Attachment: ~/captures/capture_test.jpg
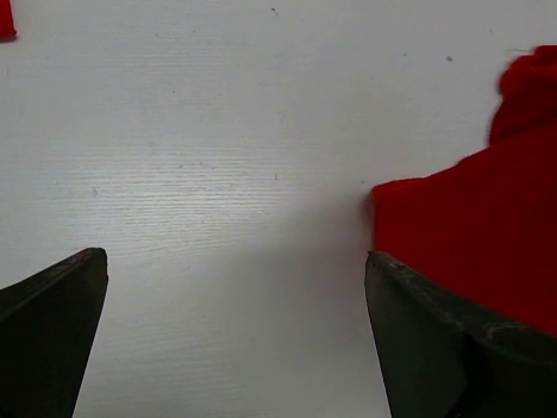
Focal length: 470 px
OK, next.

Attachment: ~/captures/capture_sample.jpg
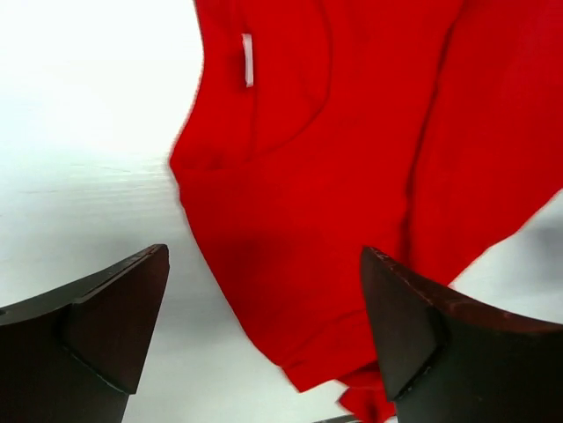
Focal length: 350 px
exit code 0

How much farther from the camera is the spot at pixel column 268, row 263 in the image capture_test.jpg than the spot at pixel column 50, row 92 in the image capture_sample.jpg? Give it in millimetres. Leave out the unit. 229
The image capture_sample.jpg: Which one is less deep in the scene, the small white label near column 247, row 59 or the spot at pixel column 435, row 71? small white label near column 247, row 59
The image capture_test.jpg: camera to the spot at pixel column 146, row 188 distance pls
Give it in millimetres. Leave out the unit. 412
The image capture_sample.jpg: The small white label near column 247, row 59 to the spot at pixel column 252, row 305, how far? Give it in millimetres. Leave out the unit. 174
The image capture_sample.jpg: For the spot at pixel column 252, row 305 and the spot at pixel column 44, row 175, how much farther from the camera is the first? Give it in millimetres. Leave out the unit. 52
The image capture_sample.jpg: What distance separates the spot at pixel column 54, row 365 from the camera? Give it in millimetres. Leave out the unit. 75
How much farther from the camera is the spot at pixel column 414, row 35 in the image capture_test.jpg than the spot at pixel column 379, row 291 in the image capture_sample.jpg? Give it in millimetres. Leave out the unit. 406
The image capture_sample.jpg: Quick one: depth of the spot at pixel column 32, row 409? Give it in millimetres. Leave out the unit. 73
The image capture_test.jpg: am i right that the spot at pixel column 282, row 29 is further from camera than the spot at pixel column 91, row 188 Yep
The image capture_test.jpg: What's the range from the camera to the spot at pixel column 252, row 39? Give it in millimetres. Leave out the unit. 469
